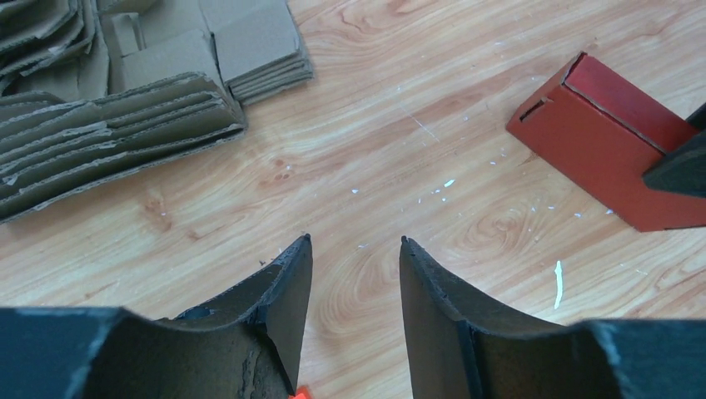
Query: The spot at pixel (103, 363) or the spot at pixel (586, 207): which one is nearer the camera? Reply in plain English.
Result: Between the spot at pixel (586, 207) and the spot at pixel (103, 363), the nearer to the camera turns out to be the spot at pixel (103, 363).
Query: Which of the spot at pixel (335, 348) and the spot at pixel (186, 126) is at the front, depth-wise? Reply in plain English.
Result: From the camera's viewpoint, the closer of the spot at pixel (335, 348) and the spot at pixel (186, 126) is the spot at pixel (186, 126).
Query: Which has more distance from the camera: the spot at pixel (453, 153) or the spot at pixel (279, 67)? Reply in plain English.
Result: Between the spot at pixel (453, 153) and the spot at pixel (279, 67), the one that lies farther from the camera is the spot at pixel (453, 153).
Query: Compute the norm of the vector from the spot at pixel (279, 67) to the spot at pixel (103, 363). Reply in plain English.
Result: Measured point to point, the spot at pixel (279, 67) and the spot at pixel (103, 363) are 23.1 centimetres apart.
